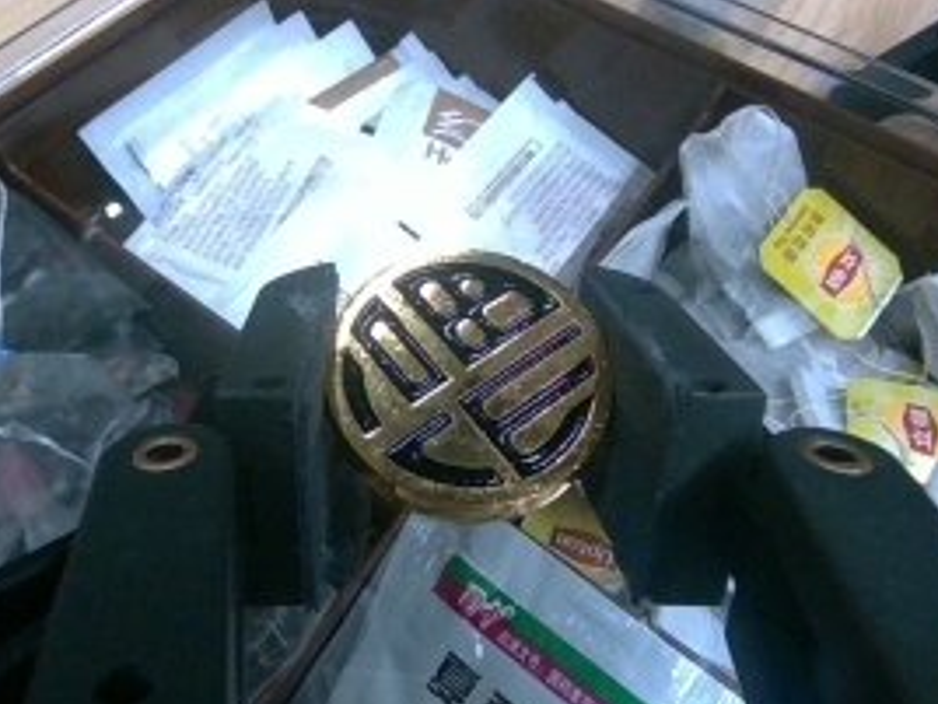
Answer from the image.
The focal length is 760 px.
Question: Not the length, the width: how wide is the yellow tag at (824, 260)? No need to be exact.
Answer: 3 cm

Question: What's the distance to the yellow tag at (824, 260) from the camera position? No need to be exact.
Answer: 18 cm

